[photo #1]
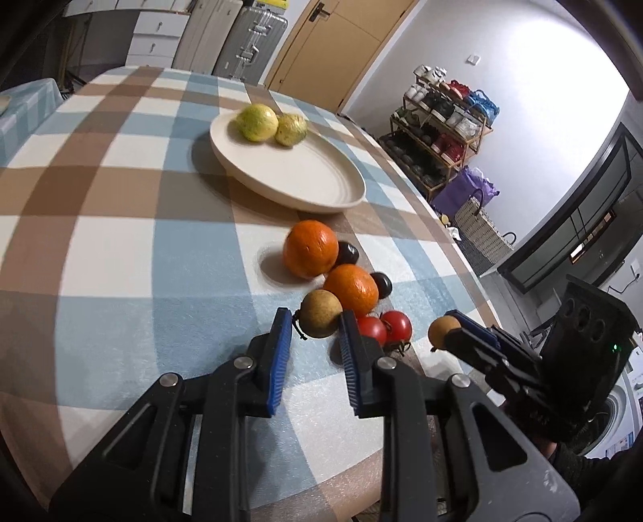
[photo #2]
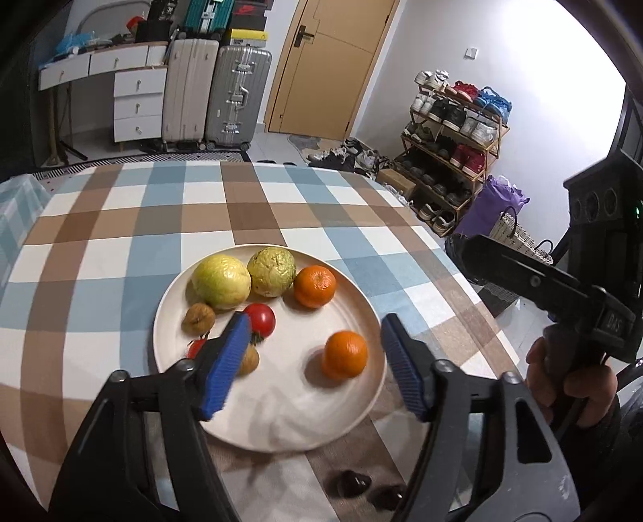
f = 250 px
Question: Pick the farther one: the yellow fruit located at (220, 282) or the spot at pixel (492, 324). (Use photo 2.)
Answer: Probably the spot at pixel (492, 324).

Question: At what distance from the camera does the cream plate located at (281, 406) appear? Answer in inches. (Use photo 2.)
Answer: Close to 7.4 inches.

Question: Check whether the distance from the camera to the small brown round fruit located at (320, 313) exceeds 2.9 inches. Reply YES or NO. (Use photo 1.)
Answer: YES

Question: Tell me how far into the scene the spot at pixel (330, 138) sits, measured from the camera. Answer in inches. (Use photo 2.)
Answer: Roughly 105.6 inches from the viewpoint.

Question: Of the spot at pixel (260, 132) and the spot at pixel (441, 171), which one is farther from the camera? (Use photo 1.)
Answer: The spot at pixel (441, 171) lies farther out.

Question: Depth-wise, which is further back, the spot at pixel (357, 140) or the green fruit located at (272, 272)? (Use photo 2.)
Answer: the spot at pixel (357, 140)

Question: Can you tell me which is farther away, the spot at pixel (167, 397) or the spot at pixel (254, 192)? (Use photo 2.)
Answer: My answer is the spot at pixel (254, 192).

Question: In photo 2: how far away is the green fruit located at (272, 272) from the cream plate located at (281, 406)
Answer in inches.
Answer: That's roughly 5.2 inches.

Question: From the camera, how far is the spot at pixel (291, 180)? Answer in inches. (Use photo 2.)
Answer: Around 20.2 inches.

